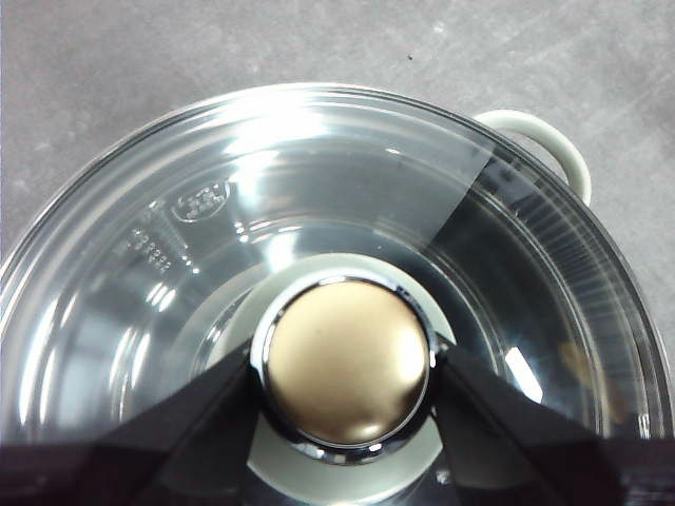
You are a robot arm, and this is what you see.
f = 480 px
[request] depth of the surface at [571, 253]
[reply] Roughly 0.200 m.
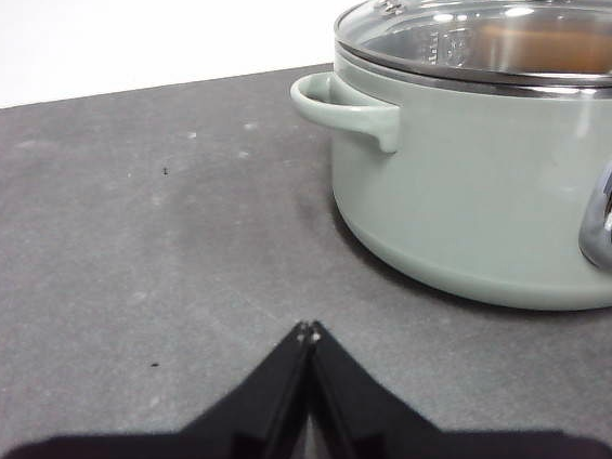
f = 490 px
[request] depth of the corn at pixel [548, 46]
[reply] Roughly 0.376 m.
